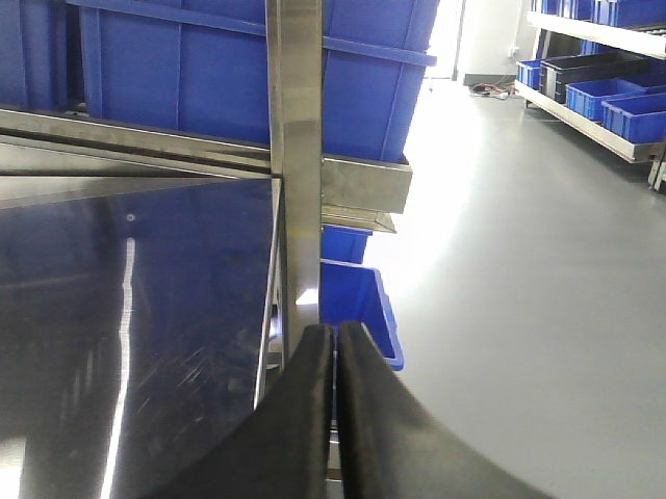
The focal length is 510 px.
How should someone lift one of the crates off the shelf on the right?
With both hands, keeping it level
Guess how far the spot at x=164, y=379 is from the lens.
33.1cm
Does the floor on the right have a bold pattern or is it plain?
The floor looks plain grey and smooth, with a soft shine from the light.
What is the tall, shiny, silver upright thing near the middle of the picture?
A metal post
